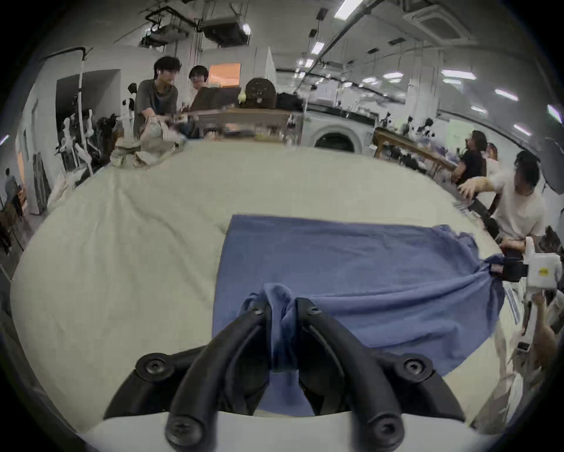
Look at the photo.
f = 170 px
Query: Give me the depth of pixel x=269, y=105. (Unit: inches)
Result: Close to 38.3 inches.
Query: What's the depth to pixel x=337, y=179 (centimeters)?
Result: Depth: 47.8 centimeters.
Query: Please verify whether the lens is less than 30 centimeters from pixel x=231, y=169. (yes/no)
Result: no
